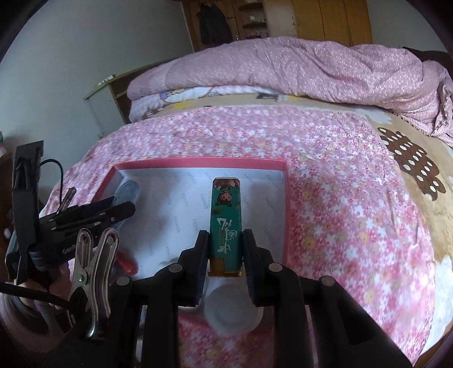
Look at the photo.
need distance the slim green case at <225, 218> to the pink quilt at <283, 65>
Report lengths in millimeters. about 609 mm
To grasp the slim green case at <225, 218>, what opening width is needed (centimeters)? about 2 cm
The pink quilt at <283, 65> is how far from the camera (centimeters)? about 47 cm
